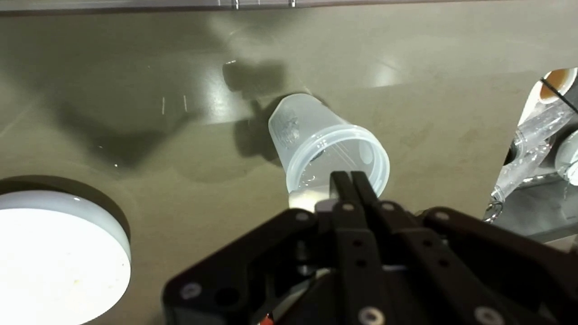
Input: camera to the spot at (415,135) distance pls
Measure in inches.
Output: 18.0 in
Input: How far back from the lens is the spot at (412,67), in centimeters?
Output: 40.2 cm
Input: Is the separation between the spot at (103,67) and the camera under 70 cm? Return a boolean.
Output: true
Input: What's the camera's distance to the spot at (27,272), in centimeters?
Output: 31.4 cm
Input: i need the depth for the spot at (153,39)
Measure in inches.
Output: 12.1 in
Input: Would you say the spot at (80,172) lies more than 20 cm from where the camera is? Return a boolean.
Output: true
